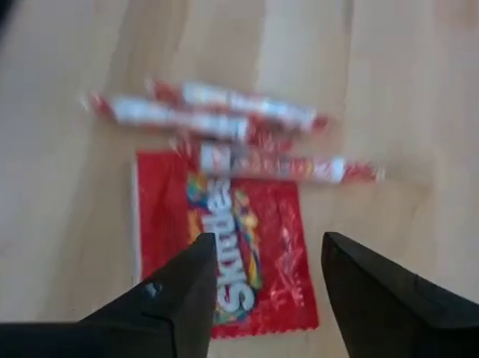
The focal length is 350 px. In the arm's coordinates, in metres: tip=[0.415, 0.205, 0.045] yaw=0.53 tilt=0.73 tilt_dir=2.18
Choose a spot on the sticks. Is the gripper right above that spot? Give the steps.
Sticks: pixel (232, 120)
Spot straight below the gripper: (278, 270)
Gap right in the image ≈ -0.019 m
Gap up in the image ≈ 0.067 m
Image right, in the arm's axes = (cos(yaw), sin(yaw)) = (cos(0.53), sin(0.53)) = (0.863, 0.506)
Image up, in the arm's axes = (-sin(yaw), cos(yaw)) = (-0.506, 0.863)
Move = gap right × image right + gap up × image up = -0.019 × (0.863, 0.506) + 0.067 × (-0.506, 0.863) = (-0.050, 0.048) m
New position = tip + move = (0.415, 0.205) + (-0.050, 0.048) = (0.365, 0.253) m
Length of the move = √((-0.050)² + 0.048²) = 0.069 m
Lined up (within 0.02 m)? 0.069 ≥ 0.02, so no
